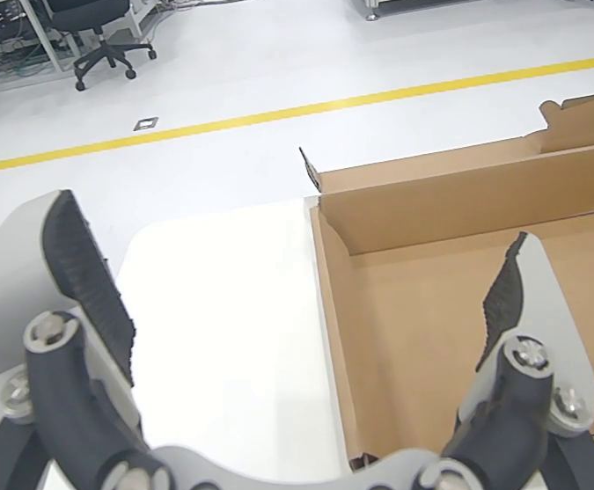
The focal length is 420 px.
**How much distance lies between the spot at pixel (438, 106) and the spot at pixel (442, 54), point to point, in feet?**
Approx. 1.9 feet.

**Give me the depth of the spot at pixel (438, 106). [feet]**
Approx. 6.2 feet.

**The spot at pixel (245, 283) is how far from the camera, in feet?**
Approx. 1.4 feet.

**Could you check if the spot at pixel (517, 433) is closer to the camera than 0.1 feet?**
Nope.

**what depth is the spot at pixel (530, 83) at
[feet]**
Approx. 6.2 feet.

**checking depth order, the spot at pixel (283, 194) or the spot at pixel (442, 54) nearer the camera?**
The spot at pixel (283, 194).

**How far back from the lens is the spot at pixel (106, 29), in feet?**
Approx. 10.1 feet.

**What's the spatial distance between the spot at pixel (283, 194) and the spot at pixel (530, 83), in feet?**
Approx. 4.3 feet.

